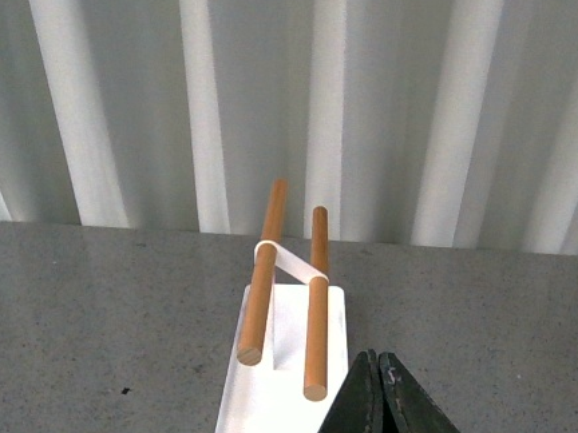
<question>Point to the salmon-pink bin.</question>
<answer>No salmon-pink bin in this image</answer>
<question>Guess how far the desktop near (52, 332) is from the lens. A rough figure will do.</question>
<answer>~53 cm</answer>
